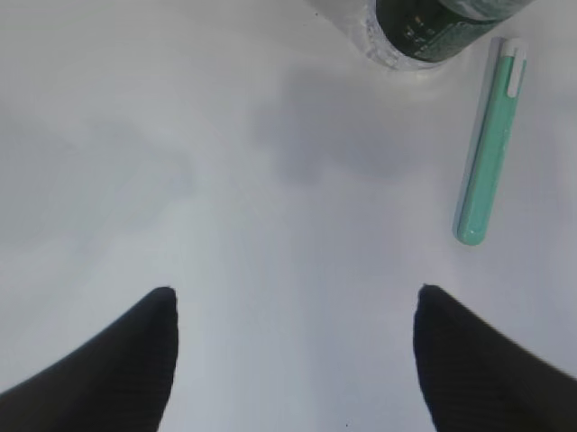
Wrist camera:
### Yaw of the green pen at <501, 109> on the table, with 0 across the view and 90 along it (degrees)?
77

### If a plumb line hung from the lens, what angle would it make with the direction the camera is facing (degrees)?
7

